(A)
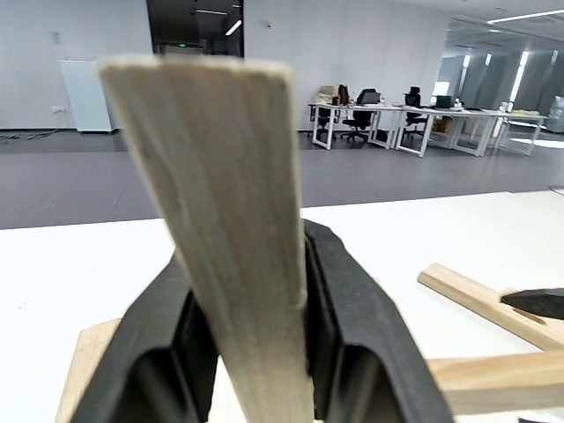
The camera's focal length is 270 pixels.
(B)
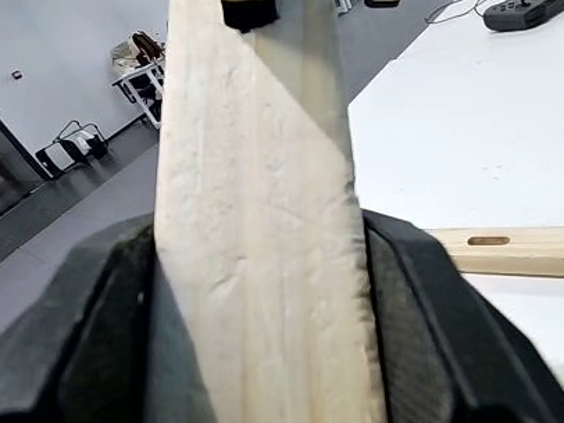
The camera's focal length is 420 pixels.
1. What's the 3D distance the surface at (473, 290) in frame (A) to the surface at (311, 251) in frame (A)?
About 0.351 metres
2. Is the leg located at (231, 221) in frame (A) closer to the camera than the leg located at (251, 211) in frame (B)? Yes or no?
Yes
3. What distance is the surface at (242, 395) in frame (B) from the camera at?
About 0.069 metres
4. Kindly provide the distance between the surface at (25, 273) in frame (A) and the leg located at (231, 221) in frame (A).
About 0.395 metres
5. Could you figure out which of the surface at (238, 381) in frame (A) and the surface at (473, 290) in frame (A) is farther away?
The surface at (473, 290) in frame (A)
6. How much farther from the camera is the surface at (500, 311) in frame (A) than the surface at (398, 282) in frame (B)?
0.230 metres
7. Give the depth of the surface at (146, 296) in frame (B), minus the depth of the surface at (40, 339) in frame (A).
-0.164 metres
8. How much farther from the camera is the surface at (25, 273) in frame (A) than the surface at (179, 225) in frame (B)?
0.234 metres
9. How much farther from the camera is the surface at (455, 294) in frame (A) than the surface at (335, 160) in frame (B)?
0.242 metres
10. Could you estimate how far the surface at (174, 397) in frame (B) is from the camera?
About 0.069 metres
